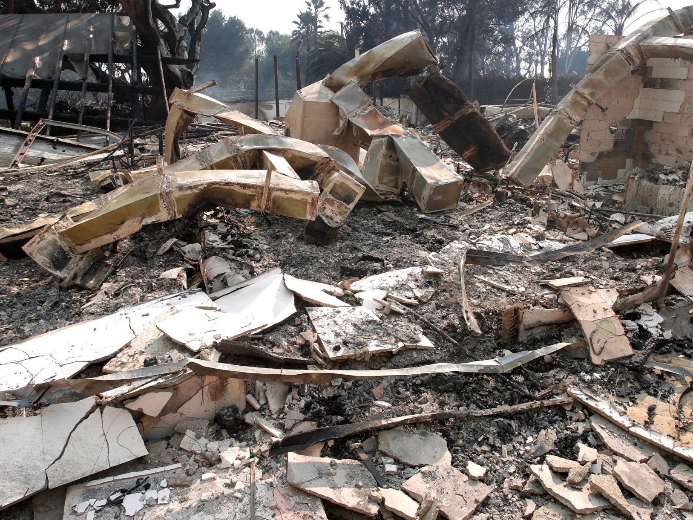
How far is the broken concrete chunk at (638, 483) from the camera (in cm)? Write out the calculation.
Edges: (618, 459), (656, 496)
Physical size ≈ 29.6 cm
Apparent size = √((656 - 618)² + (496 - 459)²) = 53 px
Focal length ≈ 470 px
Depth = focal length · physical size / apparent size = 470 · 29.6 / 53 = 262.5 cm
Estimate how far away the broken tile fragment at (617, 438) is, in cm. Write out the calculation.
Edges: (589, 419), (648, 458)
Physical size ≈ 43.5 cm
Apparent size = √((648 - 589)² + (458 - 419)²) = 71 px
Depth = focal length · physical size / apparent size = 470 · 43.5 / 71 = 288.0 cm
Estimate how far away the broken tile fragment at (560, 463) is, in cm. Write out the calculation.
Edges: (545, 456), (578, 465)
Physical size ≈ 19.8 cm
Apparent size = √((578 - 545)² + (465 - 456)²) = 34 px
Depth = focal length · physical size / apparent size = 470 · 19.8 / 34 = 273.7 cm
